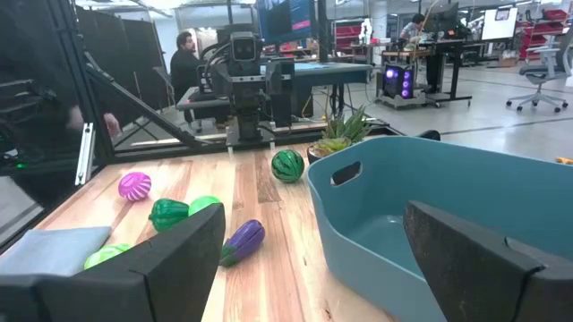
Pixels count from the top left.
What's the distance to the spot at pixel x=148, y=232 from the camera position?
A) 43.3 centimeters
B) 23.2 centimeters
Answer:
A
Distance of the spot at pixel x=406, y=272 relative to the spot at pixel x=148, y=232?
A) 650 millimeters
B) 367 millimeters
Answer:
B
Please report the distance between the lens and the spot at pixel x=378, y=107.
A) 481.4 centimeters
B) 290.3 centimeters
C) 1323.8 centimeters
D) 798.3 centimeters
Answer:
A
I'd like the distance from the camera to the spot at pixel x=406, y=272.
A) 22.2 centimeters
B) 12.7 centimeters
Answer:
A
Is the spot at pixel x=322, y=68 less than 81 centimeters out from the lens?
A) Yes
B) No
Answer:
B
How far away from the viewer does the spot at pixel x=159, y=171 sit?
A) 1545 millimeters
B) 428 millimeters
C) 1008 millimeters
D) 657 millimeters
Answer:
D
